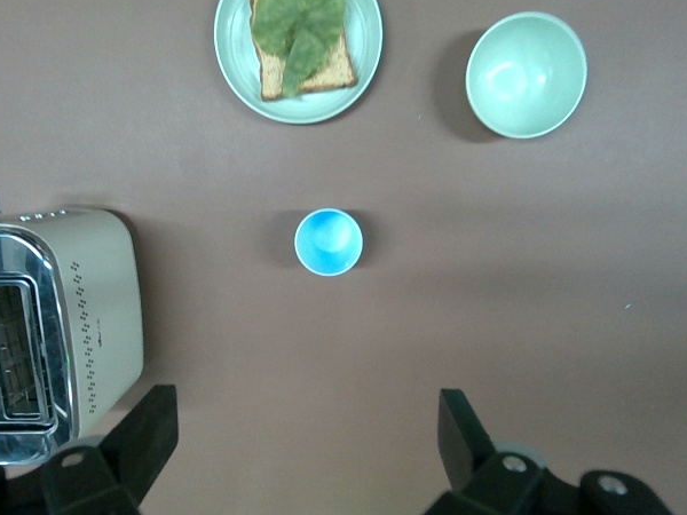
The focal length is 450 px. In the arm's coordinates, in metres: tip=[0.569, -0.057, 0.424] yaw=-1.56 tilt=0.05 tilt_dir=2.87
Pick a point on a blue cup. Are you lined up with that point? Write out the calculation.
Blue cup: pixel (329, 239)
Going straight down, the gripper lands at: (334, 248)
Gap right in the image ≈ -0.006 m
Gap up in the image ≈ 0.011 m
Image right, in the arm's axes = (cos(yaw), sin(yaw)) = (cos(-1.56), sin(-1.56)) = (0.011, -1.000)
Image up, in the arm's axes = (-sin(yaw), cos(yaw)) = (1.000, 0.011)
Move = gap right * image right + gap up * image up = -0.006 * (0.011, -1.000) + 0.011 * (1.000, 0.011) = (0.011, 0.006) m
New position = tip + move = (0.569, -0.057) + (0.011, 0.006) = (0.580, -0.051) m
Length of the move = sqrt(0.011^2 + 0.006^2) = 0.013 m
Lined up (within 0.02 m)? 0.013 < 0.02, so yes
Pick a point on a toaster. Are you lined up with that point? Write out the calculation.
Toaster: pixel (54, 319)
Going straight down, the gripper lands at: (334, 248)
Gap right in the image ≈ -0.265 m
Gap up in the image ≈ -0.041 m
Image right, in the arm's axes = (cos(yaw), sin(yaw)) = (cos(-1.56), sin(-1.56)) = (0.011, -1.000)
Image up, in the arm's axes = (-sin(yaw), cos(yaw)) = (1.000, 0.011)
Move = gap right * image right + gap up * image up = -0.265 * (0.011, -1.000) + (-0.041) * (1.000, 0.011) = (-0.044, 0.265) m
New position = tip + move = (0.569, -0.057) + (-0.044, 0.265) = (0.525, 0.208) m
Length of the move = sqrt((-0.044)^2 + 0.265^2) = 0.269 m
Lined up (within 0.02 m)? 0.269 >= 0.02, so no
